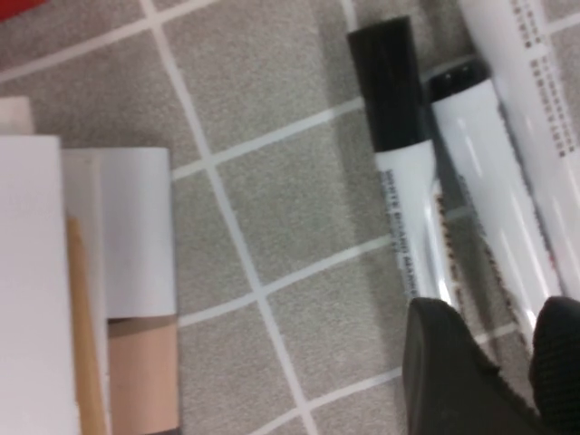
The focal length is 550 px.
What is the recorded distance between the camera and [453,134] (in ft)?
0.471

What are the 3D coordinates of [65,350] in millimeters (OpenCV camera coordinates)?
(-53, 30, 134)

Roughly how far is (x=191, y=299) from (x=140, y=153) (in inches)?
1.65

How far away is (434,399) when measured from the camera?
0.072 metres

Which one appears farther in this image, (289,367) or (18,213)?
(289,367)

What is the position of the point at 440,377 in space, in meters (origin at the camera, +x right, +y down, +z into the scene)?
(0.022, 0.022, 0.078)

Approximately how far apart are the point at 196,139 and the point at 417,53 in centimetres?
6.3

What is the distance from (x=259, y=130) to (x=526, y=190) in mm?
72

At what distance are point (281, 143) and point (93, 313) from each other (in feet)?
0.217

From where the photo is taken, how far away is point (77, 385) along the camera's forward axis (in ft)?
0.450

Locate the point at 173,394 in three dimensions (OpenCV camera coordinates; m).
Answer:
(-0.031, 0.048, 0.155)

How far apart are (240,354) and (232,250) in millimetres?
30

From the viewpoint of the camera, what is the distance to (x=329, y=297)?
156 mm

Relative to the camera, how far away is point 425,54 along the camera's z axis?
147 mm

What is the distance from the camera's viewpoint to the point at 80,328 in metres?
0.137

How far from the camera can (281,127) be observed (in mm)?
147

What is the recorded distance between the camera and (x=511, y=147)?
0.468 feet

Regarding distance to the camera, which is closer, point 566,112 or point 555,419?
point 555,419

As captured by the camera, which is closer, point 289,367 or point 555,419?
point 555,419

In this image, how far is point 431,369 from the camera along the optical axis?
81 mm

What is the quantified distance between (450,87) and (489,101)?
0.010 m
